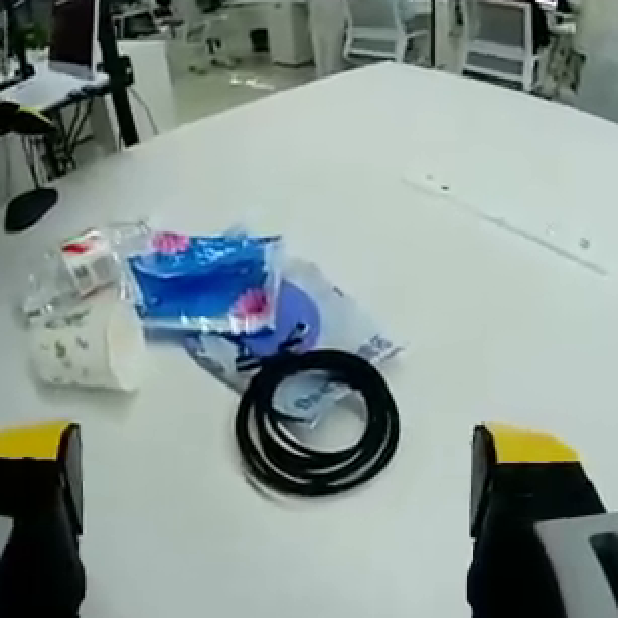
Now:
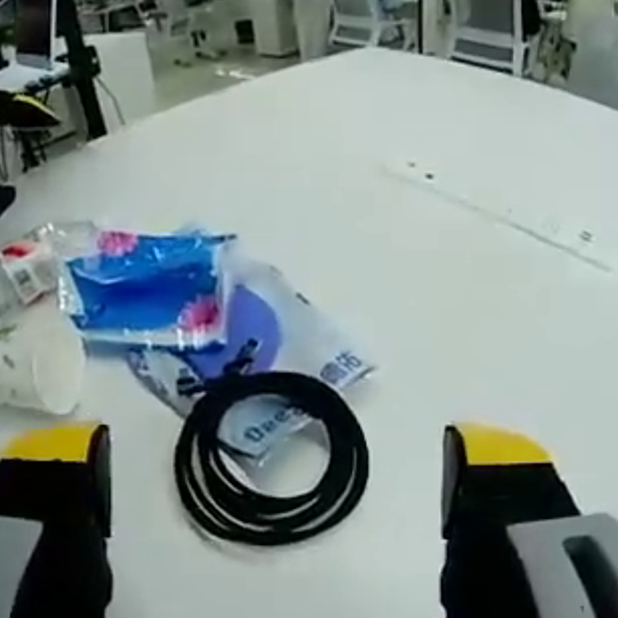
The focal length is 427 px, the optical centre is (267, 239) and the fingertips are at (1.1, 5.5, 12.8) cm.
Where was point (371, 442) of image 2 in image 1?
[400, 408]
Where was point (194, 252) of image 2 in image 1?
[245, 251]
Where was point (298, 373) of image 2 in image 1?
[341, 351]
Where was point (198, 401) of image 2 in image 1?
[253, 377]
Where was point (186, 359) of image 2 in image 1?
[239, 342]
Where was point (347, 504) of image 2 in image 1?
[382, 459]
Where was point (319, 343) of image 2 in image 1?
[354, 328]
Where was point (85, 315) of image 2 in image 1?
[144, 304]
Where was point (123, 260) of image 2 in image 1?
[176, 257]
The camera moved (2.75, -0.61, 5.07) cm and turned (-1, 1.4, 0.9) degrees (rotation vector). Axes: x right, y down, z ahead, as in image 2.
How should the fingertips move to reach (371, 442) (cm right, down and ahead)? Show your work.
In image 1: (400, 408)
Lens distortion: noticeable, but triangulation still works here
With the camera's turn undone = (400, 408) rotated by (1, -1.4, -0.9) degrees = (390, 396)
Shift in y = 396 − 442 = -46 px
Pixels from centre = 396 − 239 = 157 px
Depth = (focal length × move down − pixels from centre × move ahead) / shift = (427 × (-0.61) − 157 × 5.07) / (-46) = (-260.47 − 795.99) / (-46) = -1056.46 / (-46) = 23.0 cm
Right of the camera ≈ 6.3 cm
Down from the camera ≈ 12.2 cm
Offset = (right, down, depth) − fingertips = (6.3, 12.2, 23.0) − (1.1, 5.5, 12.8) = (5.2, 6.7, 10.2) cm
If I closed now, would that point be between the fingertips? no
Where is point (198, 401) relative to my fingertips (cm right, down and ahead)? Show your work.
In image 1: (253, 377)
Lens distortion: too large to triangulate
Estimated depth ≈ 24.3 cm
Right of the camera ≈ -4.2 cm
Down from the camera ≈ 9.9 cm
Offset = (right, down, depth) − fingertips = (-4.2, 9.9, 24.3) − (1.1, 5.5, 12.8) = (-5.3, 4.4, 11.5) cm
If I closed now, would that point be between the fingertips? no
